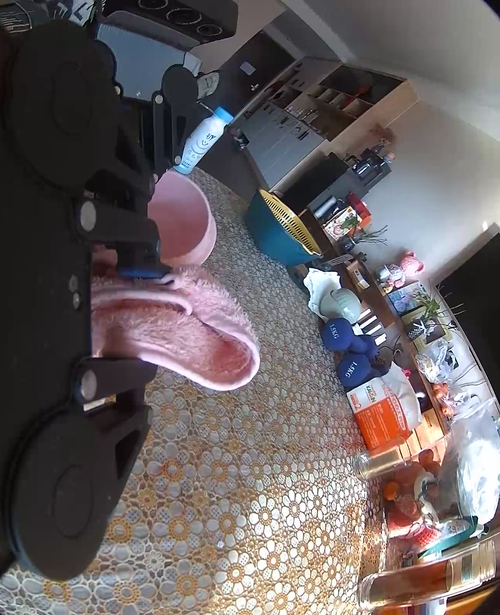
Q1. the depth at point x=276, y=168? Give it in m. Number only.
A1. 3.17

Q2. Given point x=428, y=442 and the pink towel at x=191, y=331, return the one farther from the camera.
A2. point x=428, y=442

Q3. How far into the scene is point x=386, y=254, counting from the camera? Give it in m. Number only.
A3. 2.09

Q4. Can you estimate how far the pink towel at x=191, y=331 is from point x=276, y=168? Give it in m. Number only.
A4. 3.51

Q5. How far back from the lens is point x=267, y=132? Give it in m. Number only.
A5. 3.67

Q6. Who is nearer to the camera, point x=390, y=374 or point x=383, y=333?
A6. point x=390, y=374

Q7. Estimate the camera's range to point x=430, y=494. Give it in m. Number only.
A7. 0.29

